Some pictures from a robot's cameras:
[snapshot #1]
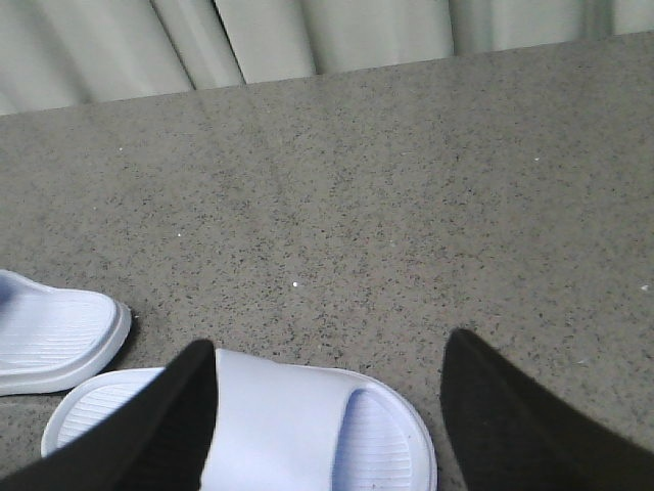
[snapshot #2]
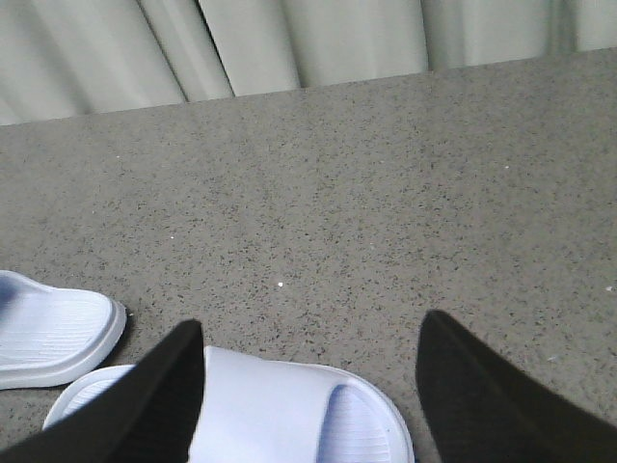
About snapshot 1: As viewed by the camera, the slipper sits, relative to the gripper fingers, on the left.
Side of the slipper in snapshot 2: left.
